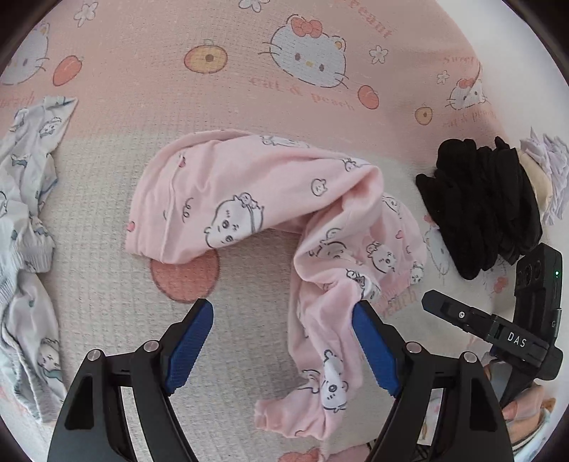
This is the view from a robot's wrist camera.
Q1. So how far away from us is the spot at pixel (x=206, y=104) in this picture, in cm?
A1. Around 22.1 cm

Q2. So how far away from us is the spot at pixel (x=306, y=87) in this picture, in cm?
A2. Around 31.1 cm

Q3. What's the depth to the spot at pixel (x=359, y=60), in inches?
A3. Around 12.9 in

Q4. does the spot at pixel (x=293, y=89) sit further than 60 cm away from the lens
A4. No

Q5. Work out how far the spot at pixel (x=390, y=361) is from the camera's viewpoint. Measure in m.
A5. Around 0.061 m

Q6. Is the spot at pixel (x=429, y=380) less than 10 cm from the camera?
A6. Yes

